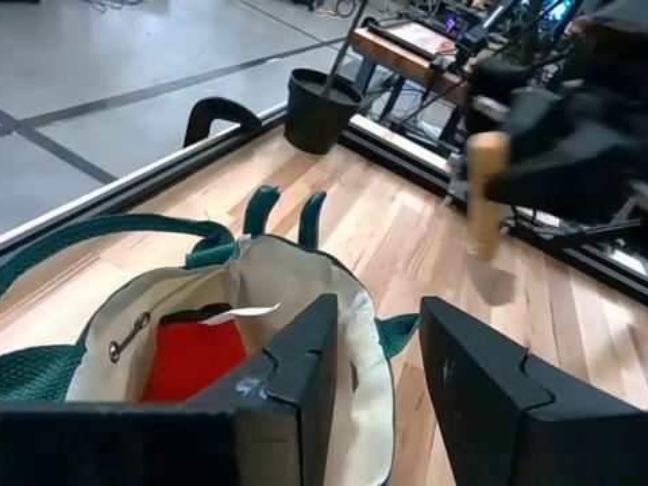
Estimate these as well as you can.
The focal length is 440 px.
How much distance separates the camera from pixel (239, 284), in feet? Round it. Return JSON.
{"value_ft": 1}

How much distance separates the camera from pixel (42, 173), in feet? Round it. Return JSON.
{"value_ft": 6}

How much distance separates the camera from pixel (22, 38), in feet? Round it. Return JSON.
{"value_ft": 9}

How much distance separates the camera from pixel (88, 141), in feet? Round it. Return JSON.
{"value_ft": 7}

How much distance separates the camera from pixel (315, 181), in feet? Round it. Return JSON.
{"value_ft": 2}

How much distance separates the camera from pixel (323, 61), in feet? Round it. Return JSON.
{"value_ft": 14}

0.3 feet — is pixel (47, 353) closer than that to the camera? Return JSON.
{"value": false}

